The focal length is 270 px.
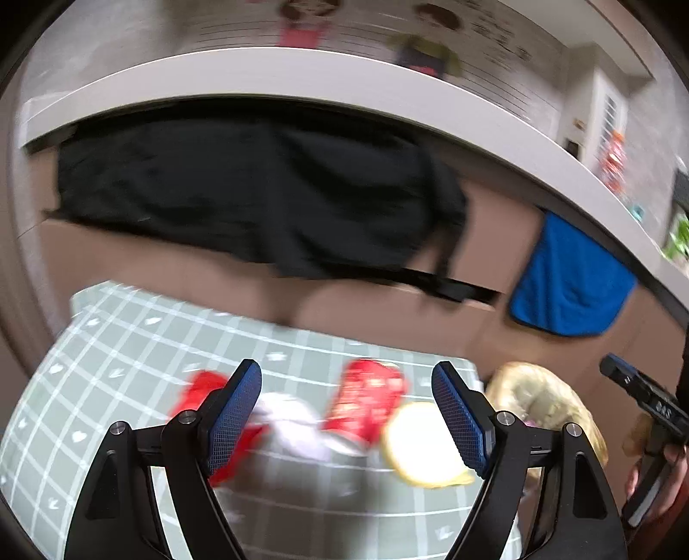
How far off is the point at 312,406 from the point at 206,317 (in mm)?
189

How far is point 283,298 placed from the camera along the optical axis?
33.5cm

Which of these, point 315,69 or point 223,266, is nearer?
point 315,69

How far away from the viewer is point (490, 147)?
20.6 cm

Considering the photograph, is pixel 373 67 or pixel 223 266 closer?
pixel 373 67

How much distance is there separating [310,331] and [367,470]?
198mm

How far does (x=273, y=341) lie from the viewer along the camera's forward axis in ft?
1.069

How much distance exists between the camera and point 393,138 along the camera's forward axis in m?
0.220

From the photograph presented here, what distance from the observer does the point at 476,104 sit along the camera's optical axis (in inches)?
7.20

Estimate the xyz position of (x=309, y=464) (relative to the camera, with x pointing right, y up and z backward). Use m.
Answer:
(-0.033, -0.162, -0.208)

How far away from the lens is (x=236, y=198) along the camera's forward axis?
9.71 inches

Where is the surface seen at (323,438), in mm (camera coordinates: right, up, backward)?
(-22, -146, -233)

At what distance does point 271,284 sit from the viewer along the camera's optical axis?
1.065 ft

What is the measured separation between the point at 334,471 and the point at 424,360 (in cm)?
20.0

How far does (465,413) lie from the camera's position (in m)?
0.075

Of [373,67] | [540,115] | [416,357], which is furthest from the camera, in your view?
[540,115]

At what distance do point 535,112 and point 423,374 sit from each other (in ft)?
3.163
